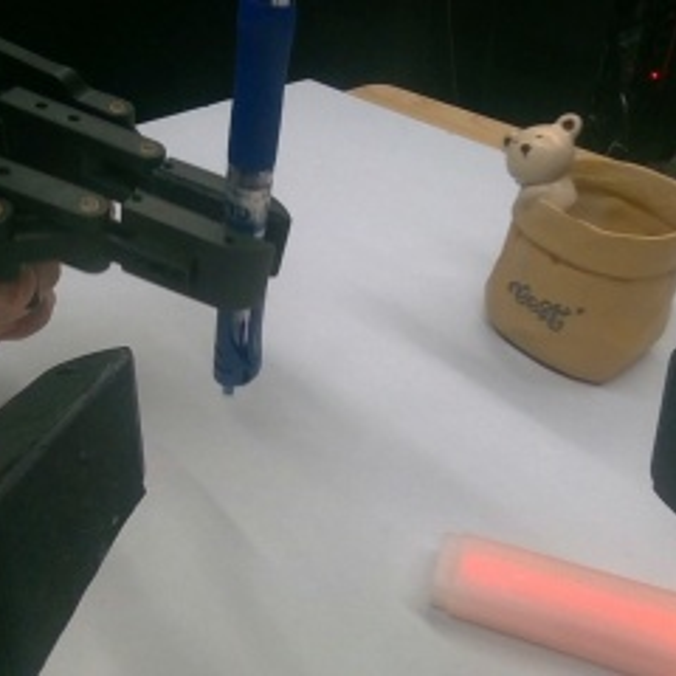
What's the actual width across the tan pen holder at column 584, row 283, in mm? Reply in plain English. My estimate is 73 millimeters.
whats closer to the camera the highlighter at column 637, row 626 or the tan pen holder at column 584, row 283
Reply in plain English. The highlighter sits closer.
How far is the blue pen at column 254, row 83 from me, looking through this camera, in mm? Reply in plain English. The blue pen at column 254, row 83 sits about 135 millimeters away.
